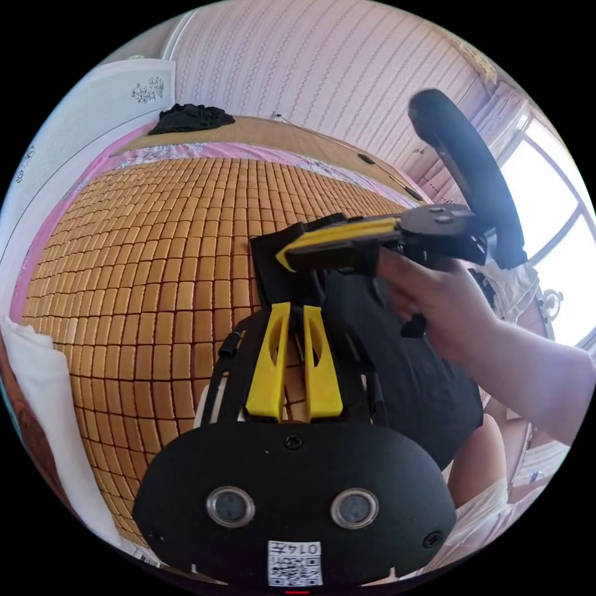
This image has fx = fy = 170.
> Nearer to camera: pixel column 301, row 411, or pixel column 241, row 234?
Pixel column 301, row 411
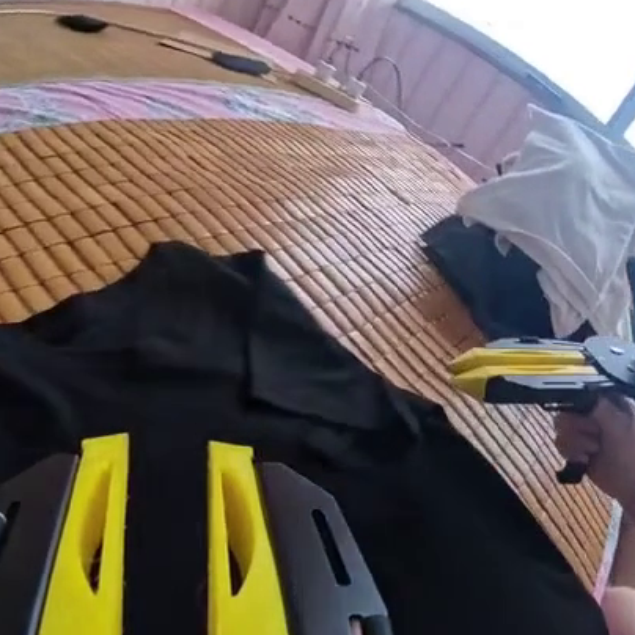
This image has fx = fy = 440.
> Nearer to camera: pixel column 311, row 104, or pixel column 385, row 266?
Pixel column 385, row 266
